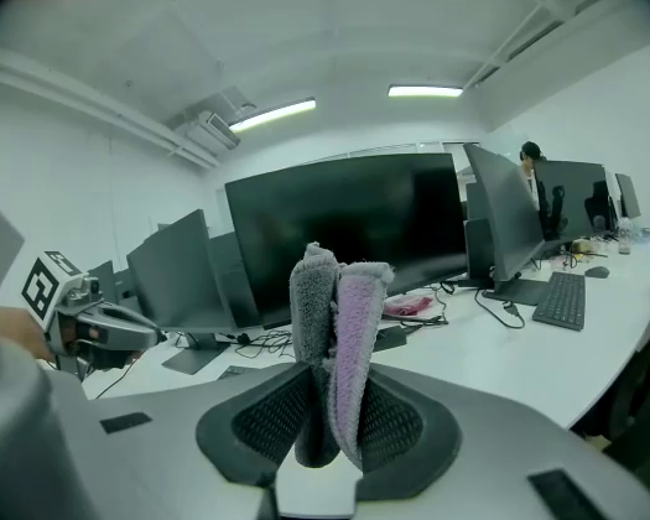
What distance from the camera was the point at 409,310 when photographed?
540 mm

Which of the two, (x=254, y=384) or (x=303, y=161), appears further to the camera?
(x=303, y=161)

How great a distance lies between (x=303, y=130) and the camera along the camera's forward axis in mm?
2822

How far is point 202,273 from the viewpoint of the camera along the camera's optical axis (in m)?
0.433

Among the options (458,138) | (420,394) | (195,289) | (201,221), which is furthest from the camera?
(458,138)

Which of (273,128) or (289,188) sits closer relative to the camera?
(289,188)

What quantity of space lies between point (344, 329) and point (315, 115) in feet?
12.020

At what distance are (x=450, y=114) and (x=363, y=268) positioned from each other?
437.5 cm

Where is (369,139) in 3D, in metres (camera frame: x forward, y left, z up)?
(2.794, -0.727, 2.020)

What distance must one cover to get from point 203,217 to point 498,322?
2.575ft

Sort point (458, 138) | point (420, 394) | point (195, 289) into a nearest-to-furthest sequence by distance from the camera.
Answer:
1. point (420, 394)
2. point (195, 289)
3. point (458, 138)

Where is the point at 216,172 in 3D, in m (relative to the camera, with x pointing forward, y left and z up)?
(2.997, 1.976, 1.600)

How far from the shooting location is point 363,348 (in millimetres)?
73

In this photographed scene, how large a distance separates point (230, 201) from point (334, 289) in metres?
0.400

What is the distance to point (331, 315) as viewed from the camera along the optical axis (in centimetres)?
9.5

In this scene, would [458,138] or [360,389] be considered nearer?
[360,389]

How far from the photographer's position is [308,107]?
211.6cm

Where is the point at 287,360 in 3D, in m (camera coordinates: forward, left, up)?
(0.452, 0.100, -0.266)

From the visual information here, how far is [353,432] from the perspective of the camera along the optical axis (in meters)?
0.071

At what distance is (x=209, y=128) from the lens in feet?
7.309

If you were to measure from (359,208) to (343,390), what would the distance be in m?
0.415

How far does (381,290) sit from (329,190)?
1.267 ft

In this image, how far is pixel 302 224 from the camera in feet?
1.391
